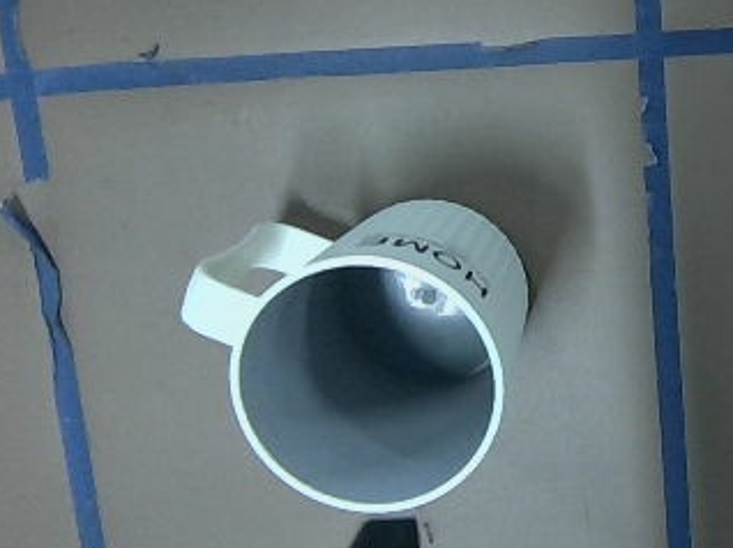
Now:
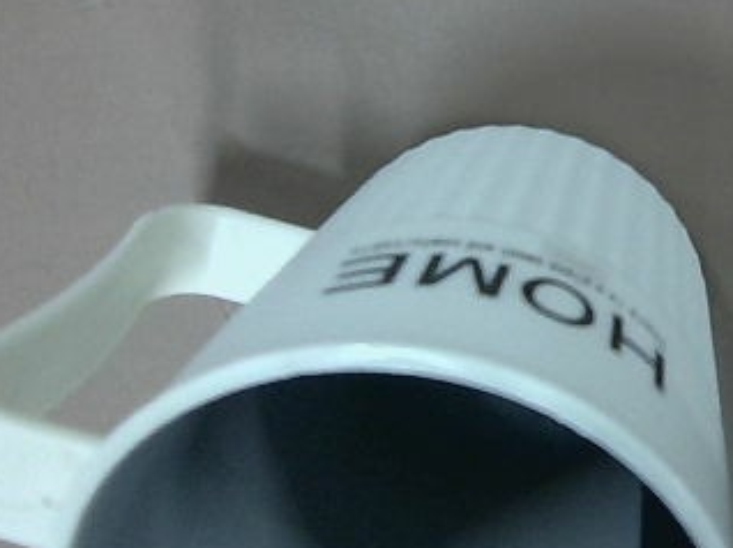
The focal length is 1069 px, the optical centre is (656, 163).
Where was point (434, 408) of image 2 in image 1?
[383, 342]
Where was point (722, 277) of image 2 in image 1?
[538, 288]
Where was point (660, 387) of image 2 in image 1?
[483, 296]
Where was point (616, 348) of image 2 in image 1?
[467, 279]
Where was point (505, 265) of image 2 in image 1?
[427, 245]
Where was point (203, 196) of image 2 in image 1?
[279, 220]
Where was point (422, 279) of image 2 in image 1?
[395, 244]
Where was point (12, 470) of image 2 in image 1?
[222, 307]
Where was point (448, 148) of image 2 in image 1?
[408, 206]
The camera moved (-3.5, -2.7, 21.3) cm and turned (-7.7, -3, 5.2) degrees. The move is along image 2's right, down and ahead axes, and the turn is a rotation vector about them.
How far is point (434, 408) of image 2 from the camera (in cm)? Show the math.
In image 1: (383, 342)
Lens distortion: small
Corrected for the turn = (383, 342) rotated by (7.7, 3, -5.2) degrees = (456, 216)
Shift in y = 216 - 408 = -192 px
Pixels from centre = 216 - 163 = 53 px
Depth = (focal length * move down - pixels from centre * move ahead) / shift = (1069 * (-2.7) - 53 * 21.3) / (-192) = (-2886.3 - 1128.9) / (-192) = -4015.2 / (-192) = 20.9 cm
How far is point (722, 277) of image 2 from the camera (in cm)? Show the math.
In image 1: (538, 288)
Lens distortion: small
Corrected for the turn = (538, 288) rotated by (7.7, 3, -5.2) degrees = (600, 151)
Shift in y = 151 - 277 = -126 px
Pixels from centre = 151 - 163 = -12 px
Depth = (focal length * move down - pixels from centre * move ahead) / shift = (1069 * (-2.7) - (-12) * 21.3) / (-126) = (-2886.3 - (-255.6)) / (-126) = -2630.7 / (-126) = 20.9 cm
